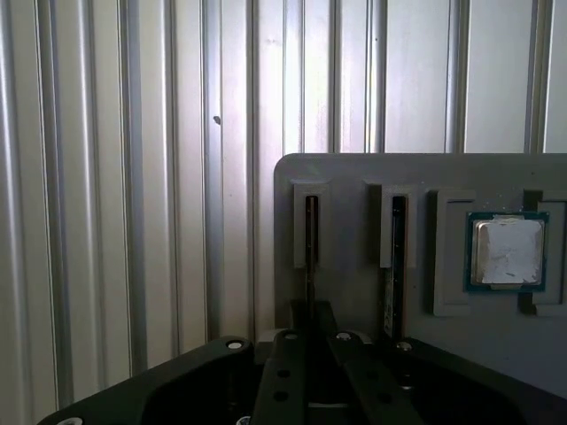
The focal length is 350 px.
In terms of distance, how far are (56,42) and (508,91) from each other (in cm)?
22.1

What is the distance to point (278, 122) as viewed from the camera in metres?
0.171

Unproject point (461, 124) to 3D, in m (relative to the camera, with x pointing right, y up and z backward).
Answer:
(0.086, 0.045, -0.169)

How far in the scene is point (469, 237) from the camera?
157mm

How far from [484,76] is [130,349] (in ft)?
0.734

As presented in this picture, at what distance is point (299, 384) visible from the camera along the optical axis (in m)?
0.085

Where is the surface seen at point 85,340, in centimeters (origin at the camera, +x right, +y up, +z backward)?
(-10.3, -6.4, -18.0)

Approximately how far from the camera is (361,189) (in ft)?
0.535

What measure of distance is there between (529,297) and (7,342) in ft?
0.859

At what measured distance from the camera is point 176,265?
17.7 centimetres

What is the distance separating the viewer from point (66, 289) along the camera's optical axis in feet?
0.585

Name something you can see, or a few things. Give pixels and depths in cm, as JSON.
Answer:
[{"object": "ram stick", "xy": [311, 239], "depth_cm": 16.2}, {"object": "CPU chip", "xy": [507, 250], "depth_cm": 15.5}]

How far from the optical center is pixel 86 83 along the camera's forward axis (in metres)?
0.170

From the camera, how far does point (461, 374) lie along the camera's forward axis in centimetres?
8.8

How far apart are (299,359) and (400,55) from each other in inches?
5.73
